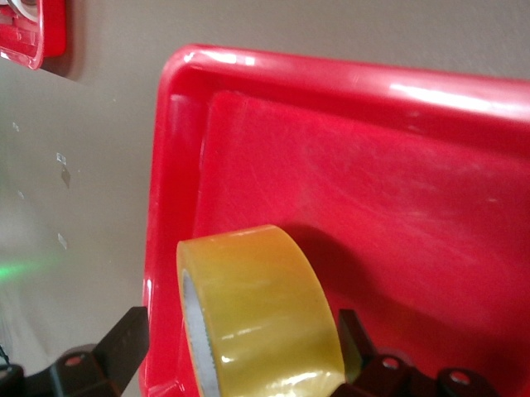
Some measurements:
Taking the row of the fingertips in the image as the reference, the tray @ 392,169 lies above it.
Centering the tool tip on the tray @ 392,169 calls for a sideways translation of 2.8 in right.
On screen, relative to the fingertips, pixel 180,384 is lower.
